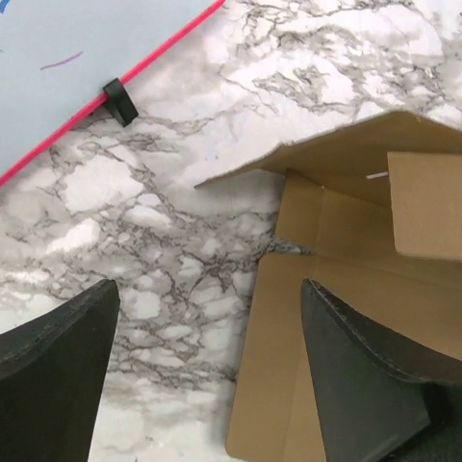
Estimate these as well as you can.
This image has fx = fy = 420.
> With the camera's leftward direction counted as positive, is the sideways correction the gripper needs to line up with the black clip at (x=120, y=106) negative or positive?
positive
> If the black clip were moved across to the opposite side of the gripper, which way would it go in the image, left or right?
right
